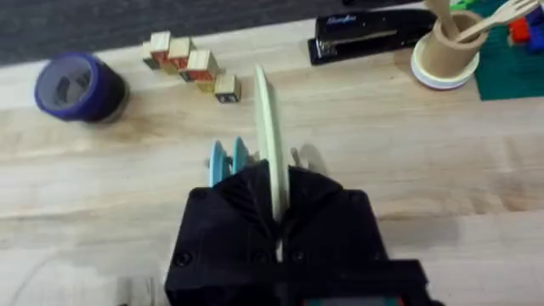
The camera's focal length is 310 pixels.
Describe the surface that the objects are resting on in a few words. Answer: A light wooden tabletop
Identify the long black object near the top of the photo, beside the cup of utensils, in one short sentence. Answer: It is a black stapler.
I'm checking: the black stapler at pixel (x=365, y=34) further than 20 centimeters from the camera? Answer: Yes.
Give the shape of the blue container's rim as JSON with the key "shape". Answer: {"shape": "round"}
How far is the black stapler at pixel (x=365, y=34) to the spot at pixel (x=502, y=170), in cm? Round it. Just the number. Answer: 24
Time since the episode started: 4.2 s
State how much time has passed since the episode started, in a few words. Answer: 4.2 seconds
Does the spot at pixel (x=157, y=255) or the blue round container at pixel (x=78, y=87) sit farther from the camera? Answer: blue round container at pixel (x=78, y=87)
